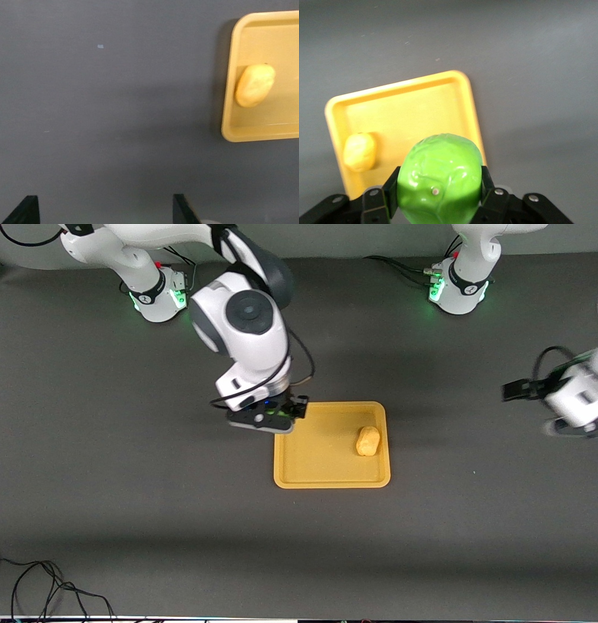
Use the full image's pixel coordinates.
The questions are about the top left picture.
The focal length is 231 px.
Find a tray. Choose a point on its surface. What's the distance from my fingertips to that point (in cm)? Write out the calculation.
Where the fingertips would meet: pixel (106, 209), depth ≈ 16.4 cm
Tray: pixel (285, 43), depth ≈ 46.6 cm
Forward = object depth - fingertip depth = 46.6 - 16.4 = 30.2 cm
Right of the fingertips ≈ 34.7 cm
Down from the fingertips ≈ -22.5 cm
Distance = √(forward² + right² + down²) = √(30.2² + 34.7² + (-22.5)²) = 51.2 cm
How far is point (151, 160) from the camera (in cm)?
55.6
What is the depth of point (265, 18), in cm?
42.3
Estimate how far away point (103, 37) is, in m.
0.450
